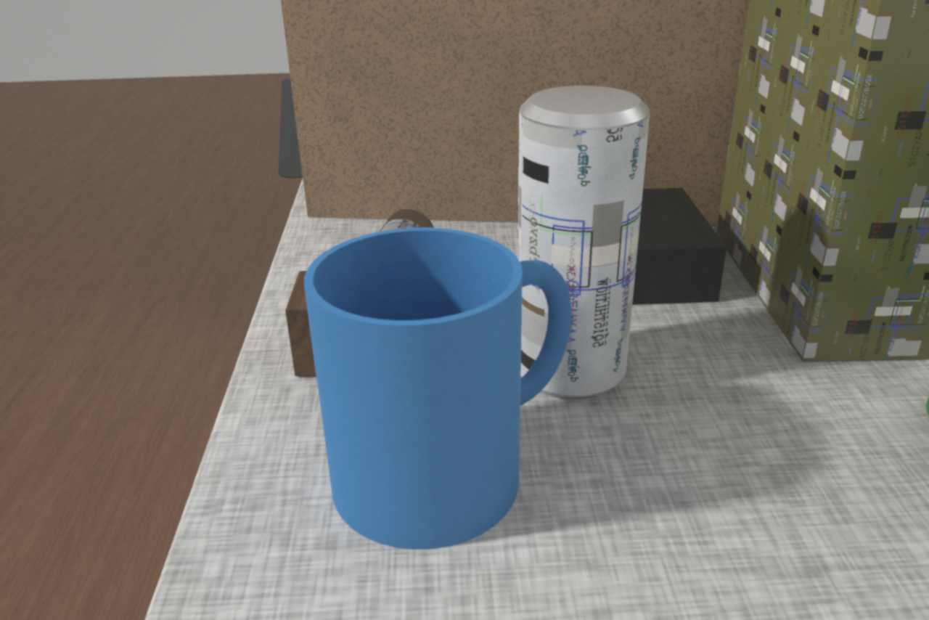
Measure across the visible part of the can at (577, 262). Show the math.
Real size: about 13.9 cm
Endpoints: (571, 399), (585, 85)
Size in the image = sqrt((585 - 571)^2 + (399 - 85)^2) = 314 px
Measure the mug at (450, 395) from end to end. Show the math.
Real size: about 11.9 cm
Endpoints: (428, 227), (470, 540)
Size in the image = sqrt((470 - 428)^2 + (540 - 227)^2) = 316 px
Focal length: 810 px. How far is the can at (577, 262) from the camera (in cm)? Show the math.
Distance = focal length * real size / size in the image = 810 * 13.9 / 314 = 35.9 cm
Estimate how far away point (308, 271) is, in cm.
28.5
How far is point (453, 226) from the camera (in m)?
0.556
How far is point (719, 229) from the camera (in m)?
0.525
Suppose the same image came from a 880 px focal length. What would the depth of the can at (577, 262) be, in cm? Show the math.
Distance = focal length * real size / size in the image = 880 * 13.9 / 314 = 39.0 cm
